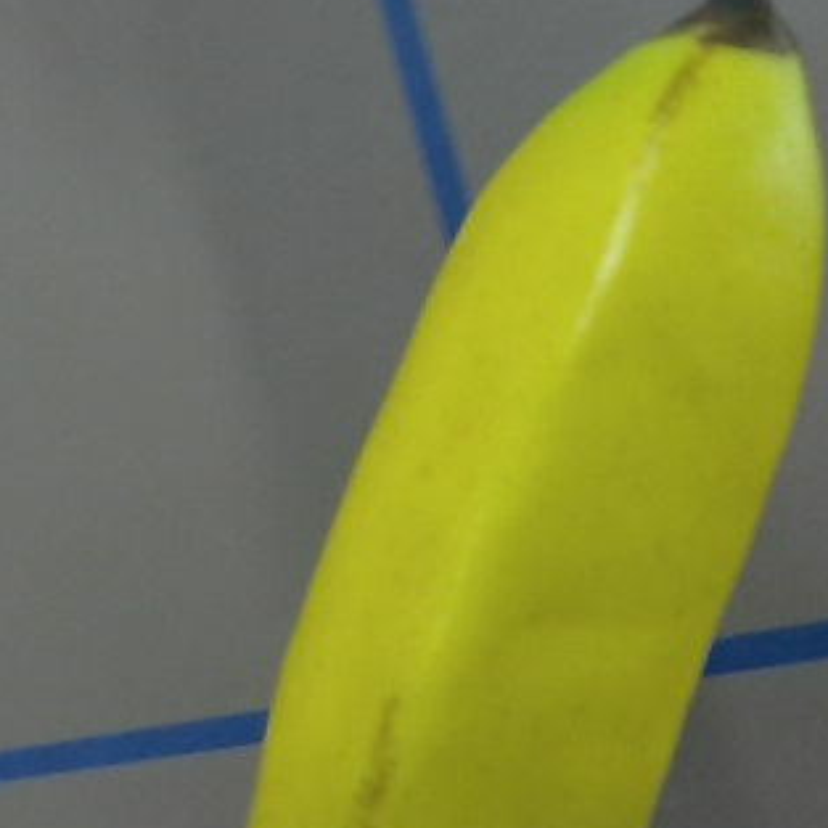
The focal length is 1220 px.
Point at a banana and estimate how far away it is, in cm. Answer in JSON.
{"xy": [538, 546], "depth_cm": 11.3}
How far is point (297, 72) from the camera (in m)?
0.366
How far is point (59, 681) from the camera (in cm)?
39.2
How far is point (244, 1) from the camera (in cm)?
37.1
